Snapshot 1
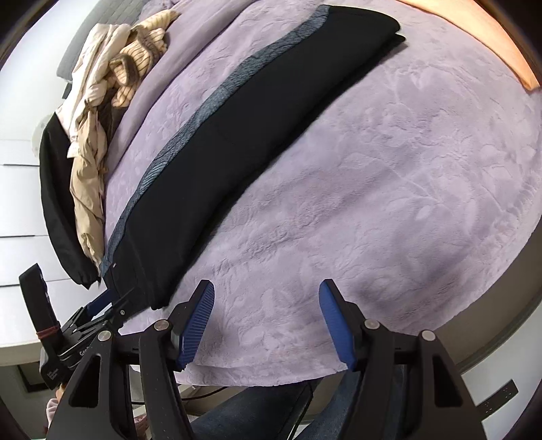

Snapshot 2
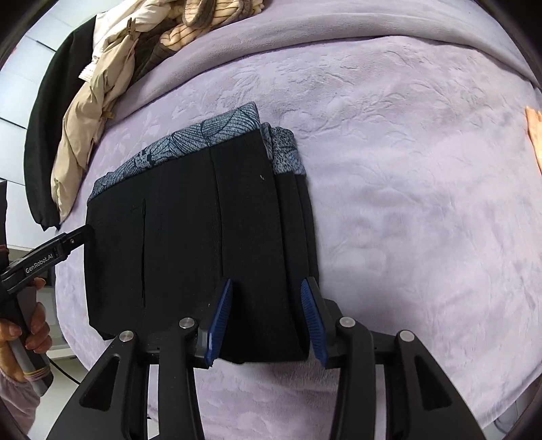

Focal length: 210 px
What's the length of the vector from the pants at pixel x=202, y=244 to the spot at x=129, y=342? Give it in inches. Looks like 3.5 inches.
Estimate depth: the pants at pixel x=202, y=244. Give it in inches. It's about 5.5 inches away.
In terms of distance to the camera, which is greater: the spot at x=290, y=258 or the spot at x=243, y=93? I'd go with the spot at x=243, y=93.
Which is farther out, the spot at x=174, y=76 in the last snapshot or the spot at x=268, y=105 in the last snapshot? The spot at x=174, y=76 in the last snapshot, by depth.
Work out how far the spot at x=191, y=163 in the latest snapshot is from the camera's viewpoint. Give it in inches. About 6.1 inches.
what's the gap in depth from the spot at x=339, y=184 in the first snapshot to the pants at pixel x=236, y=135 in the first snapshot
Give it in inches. The pants at pixel x=236, y=135 in the first snapshot is 1.8 inches farther back.
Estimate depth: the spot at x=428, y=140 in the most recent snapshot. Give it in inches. That's 5.6 inches.
